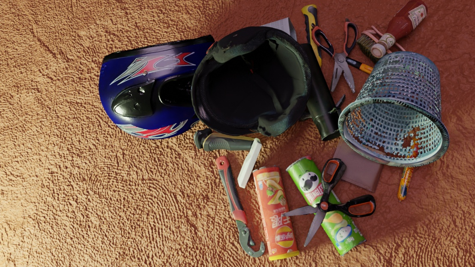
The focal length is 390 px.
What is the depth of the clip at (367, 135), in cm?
96.8
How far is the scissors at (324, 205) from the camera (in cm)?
87.9
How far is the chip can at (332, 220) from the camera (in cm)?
92.4
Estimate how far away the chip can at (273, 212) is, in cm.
94.7
